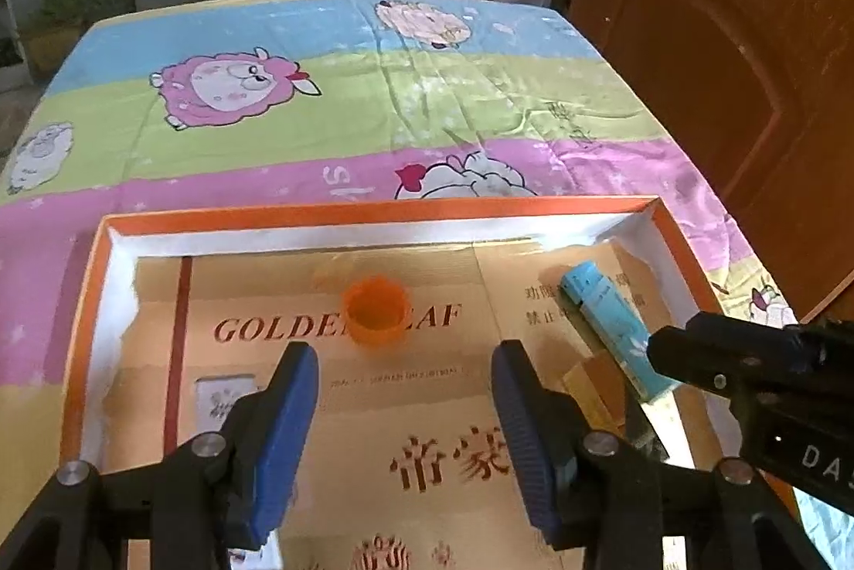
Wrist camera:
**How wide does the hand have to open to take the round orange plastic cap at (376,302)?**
Maybe 2.8 cm.

